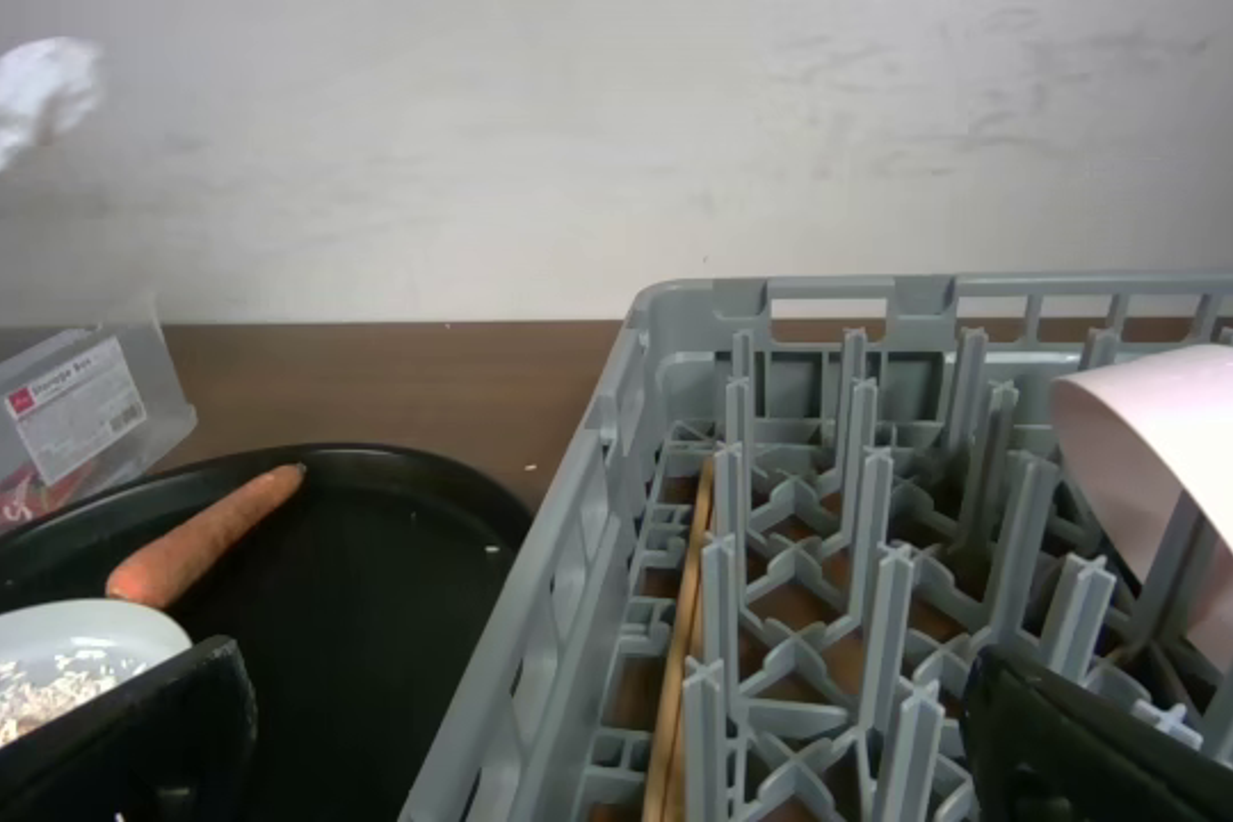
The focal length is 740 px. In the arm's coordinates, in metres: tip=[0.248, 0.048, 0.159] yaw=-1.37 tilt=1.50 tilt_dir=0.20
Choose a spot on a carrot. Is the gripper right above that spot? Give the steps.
Carrot: at (158, 571)
Where the gripper would land: below the image
Gap right in the image ≈ -0.231 m
Gap up in the image ≈ 0.208 m
Image right, in the arm's axes = (cos(yaw), sin(yaw)) = (cos(-1.37), sin(-1.37)) = (0.199, -0.980)
Image up, in the arm's axes = (-sin(yaw), cos(yaw)) = (0.980, 0.199)
Move = gap right * image right + gap up * image up = -0.231 * (0.199, -0.980) + 0.208 * (0.980, 0.199) = (0.158, 0.268) m
Goal = tip + move = (0.248, 0.048) + (0.158, 0.268) = (0.406, 0.316) m
Distance to move = sqrt(0.158^2 + 0.268^2) = 0.311 m
Lined up (within 0.02 m)? 0.311 >= 0.02, so no
